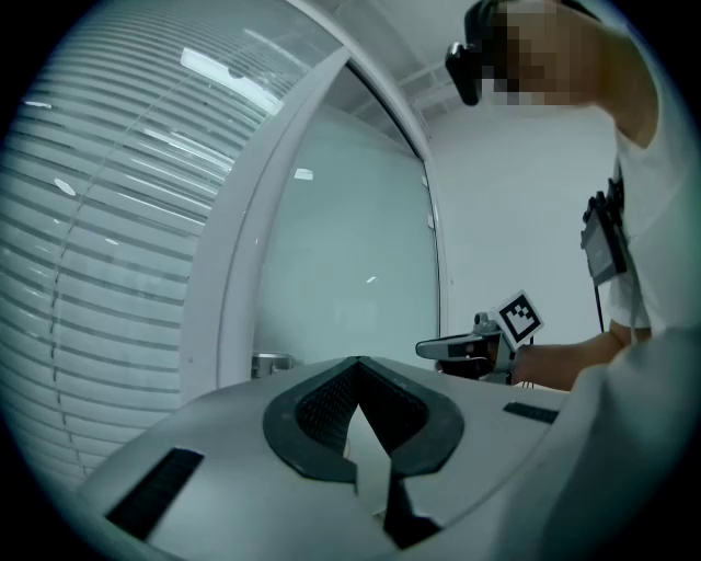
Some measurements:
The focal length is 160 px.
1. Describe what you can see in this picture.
A fisheye view over your grey gripper with black jaws shows a person in white at the right with a device at their hand carrying a patterned marker, in a pale room with window blinds on the left and a frosted glass panel in the middle.
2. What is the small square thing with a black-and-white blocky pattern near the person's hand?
A fiducial marker
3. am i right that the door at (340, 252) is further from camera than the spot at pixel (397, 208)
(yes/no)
No.
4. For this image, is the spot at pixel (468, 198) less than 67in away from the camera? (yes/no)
Yes.
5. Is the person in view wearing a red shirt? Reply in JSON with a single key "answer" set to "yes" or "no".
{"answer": "no"}
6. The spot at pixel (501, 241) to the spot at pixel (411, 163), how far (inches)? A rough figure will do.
32
